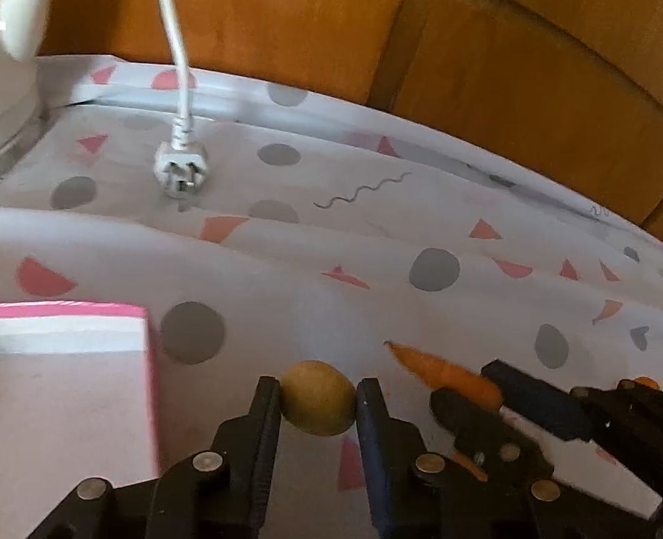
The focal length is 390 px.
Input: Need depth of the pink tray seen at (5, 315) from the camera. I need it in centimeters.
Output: 11.3cm from the camera.
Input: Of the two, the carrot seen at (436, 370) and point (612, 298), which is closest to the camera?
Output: The carrot seen at (436, 370) is closest.
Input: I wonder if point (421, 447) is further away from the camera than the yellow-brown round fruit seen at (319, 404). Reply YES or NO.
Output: NO.
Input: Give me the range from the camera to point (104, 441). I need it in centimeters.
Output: Its depth is about 11.8cm.
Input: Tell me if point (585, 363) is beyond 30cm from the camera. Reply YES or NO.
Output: NO.
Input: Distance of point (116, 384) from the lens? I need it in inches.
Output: Roughly 5.3in from the viewpoint.
